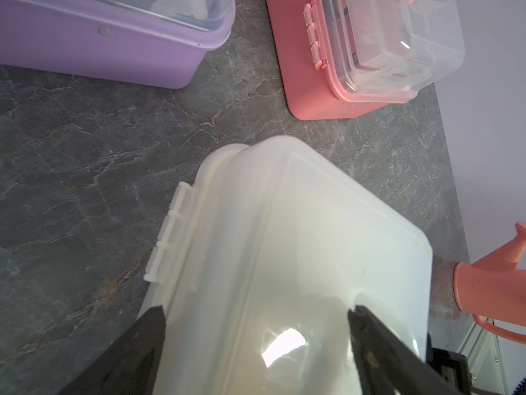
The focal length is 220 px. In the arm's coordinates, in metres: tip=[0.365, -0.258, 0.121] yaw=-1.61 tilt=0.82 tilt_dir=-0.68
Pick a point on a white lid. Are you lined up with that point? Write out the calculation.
White lid: at (310, 232)
Going straight down, the gripper lands at: (252, 320)
Offset right in the picture ≈ 0.018 m
Offset up in the picture ≈ 0.035 m
Picture right, in the arm's axes = (cos(yaw), sin(yaw)) = (cos(-1.61), sin(-1.61)) = (-0.039, -0.999)
Picture up, in the arm's axes = (-sin(yaw), cos(yaw)) = (0.999, -0.039)
Move = offset right × picture right + offset up × picture up = 0.018 × (-0.039, -0.999) + 0.035 × (0.999, -0.039) = (0.034, -0.019) m
New position = tip + move = (0.365, -0.258) + (0.034, -0.019) = (0.399, -0.277) m
Distance to move = √(0.034² + (-0.019)²) = 0.039 m
Lined up (within 0.02 m)? 0.039 ≥ 0.02, so no
